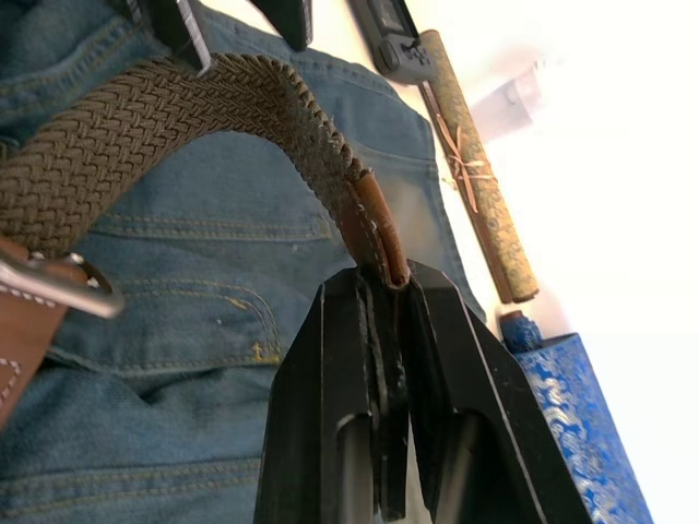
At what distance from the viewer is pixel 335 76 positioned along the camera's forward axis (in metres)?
0.372

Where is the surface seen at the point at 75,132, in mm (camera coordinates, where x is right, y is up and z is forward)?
(-61, 29, 98)

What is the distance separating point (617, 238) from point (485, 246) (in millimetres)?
170

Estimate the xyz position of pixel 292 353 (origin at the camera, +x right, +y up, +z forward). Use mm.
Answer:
(-8, -14, 66)

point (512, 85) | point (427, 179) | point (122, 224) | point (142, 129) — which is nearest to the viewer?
point (142, 129)

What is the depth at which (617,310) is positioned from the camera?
21.18 inches

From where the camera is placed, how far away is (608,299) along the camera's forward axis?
545 mm

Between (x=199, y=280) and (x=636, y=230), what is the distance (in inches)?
21.39

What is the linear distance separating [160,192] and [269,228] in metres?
0.072

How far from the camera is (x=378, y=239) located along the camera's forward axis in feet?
0.255

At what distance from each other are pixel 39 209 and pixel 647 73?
26.89 inches

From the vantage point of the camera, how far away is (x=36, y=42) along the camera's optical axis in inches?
7.42

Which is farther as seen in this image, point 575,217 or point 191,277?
point 575,217

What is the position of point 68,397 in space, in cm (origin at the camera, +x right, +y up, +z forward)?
(-10.3, -5.1, 16.0)

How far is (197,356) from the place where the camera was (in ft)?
0.665

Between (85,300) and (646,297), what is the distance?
59.9cm

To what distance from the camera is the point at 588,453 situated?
40.9cm

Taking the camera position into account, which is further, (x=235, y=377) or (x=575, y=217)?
(x=575, y=217)

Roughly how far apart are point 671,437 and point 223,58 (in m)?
0.616

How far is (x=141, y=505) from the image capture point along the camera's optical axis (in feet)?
0.569

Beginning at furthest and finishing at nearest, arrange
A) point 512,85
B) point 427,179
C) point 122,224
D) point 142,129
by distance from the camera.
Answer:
point 512,85 > point 427,179 > point 122,224 > point 142,129

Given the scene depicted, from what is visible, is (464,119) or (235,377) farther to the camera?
(464,119)

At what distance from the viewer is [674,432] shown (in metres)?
0.493
